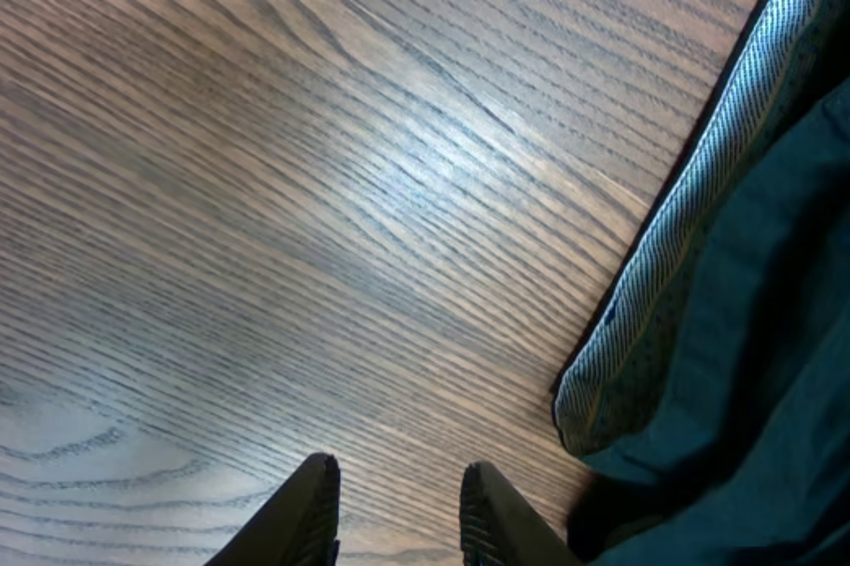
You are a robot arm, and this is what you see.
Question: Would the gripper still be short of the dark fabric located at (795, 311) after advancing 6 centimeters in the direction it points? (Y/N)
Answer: Y.

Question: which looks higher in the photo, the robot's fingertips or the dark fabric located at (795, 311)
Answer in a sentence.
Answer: The dark fabric located at (795, 311) is higher in the photo.

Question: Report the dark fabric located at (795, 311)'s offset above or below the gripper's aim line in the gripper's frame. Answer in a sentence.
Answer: Move the gripper 3.5 centimeters down.

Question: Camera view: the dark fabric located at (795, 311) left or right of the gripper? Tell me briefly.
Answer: Right, judging by the image.

